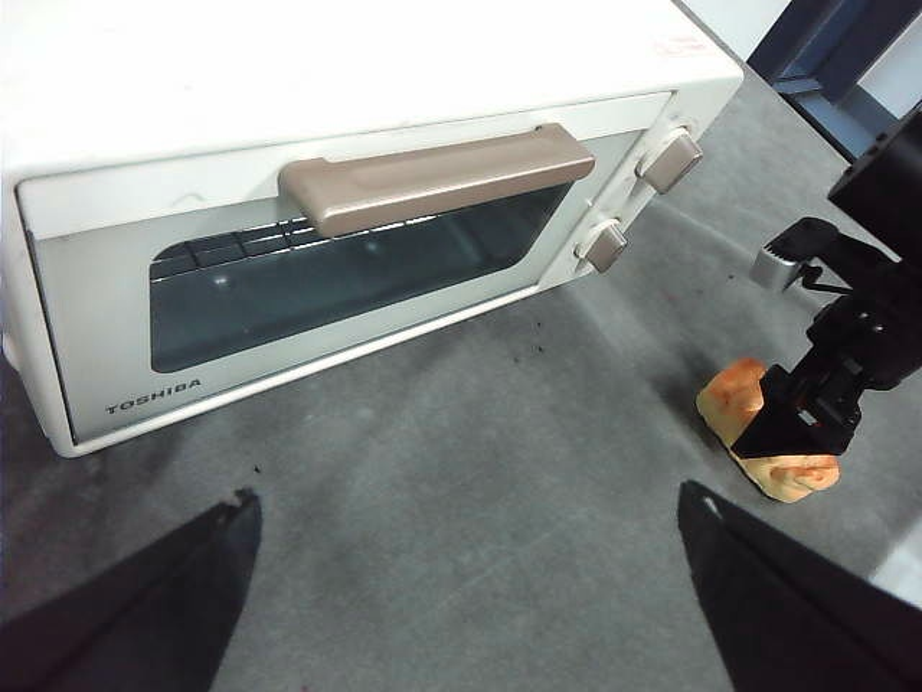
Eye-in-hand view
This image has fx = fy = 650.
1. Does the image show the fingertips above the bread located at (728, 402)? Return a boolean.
False.
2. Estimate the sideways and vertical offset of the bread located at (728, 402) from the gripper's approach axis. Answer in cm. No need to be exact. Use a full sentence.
In gripper coordinates, pointing the fingers straight at the bread located at (728, 402) calls for a shift of 18 centimetres right and 13 centimetres down.
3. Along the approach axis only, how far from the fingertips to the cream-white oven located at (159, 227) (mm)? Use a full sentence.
The cream-white oven located at (159, 227) lies ahead of the gripper tips, along the gripper axis, by 106 millimetres.
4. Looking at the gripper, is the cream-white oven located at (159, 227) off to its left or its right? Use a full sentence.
In the photo, the cream-white oven located at (159, 227) is found to the left of the gripper.
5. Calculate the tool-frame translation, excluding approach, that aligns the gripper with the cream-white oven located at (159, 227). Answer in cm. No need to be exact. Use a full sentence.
Aligning the claw with the cream-white oven located at (159, 227) in the gripper's frame takes 10 centimetres left and 3 centimetres up.
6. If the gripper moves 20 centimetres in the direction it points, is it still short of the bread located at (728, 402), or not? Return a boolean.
true
